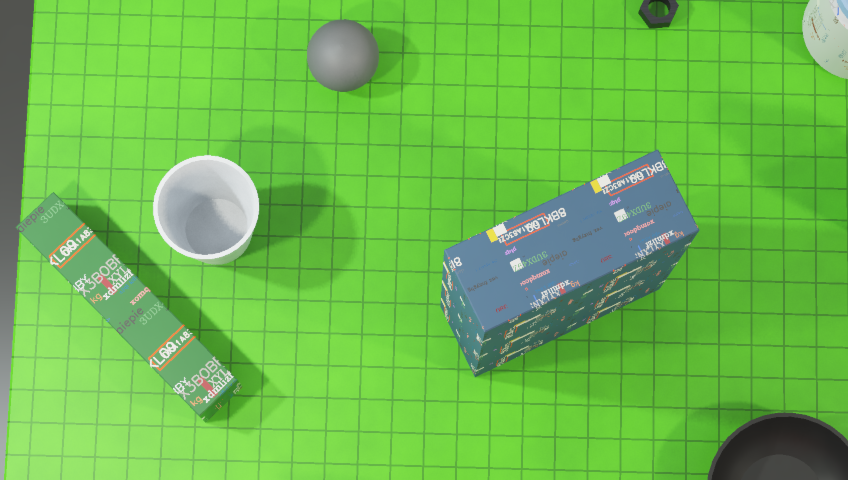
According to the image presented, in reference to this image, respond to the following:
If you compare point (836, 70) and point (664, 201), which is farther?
point (836, 70)

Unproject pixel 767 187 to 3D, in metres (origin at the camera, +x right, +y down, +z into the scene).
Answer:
(0.257, -0.039, 1.602)

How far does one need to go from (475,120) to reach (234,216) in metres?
0.19

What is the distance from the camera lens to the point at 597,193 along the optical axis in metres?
1.36

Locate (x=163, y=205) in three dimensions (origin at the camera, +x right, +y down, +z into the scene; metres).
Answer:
(-0.185, -0.025, 1.526)

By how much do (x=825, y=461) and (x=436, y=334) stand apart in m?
0.30

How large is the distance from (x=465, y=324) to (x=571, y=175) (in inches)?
7.97

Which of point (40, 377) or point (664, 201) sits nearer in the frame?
point (664, 201)

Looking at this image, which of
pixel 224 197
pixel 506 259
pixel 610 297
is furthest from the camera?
pixel 224 197

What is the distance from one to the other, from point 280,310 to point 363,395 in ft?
0.29

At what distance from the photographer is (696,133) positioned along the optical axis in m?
1.61

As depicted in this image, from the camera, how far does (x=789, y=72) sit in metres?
1.62

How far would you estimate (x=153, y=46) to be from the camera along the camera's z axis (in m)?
1.62

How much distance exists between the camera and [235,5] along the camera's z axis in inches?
64.04

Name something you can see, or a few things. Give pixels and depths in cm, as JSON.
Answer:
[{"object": "box", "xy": [129, 307], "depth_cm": 153.7}]

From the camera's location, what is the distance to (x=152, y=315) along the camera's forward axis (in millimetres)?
1536

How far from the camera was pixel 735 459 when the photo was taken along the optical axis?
61.06 inches

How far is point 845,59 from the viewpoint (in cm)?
157.0
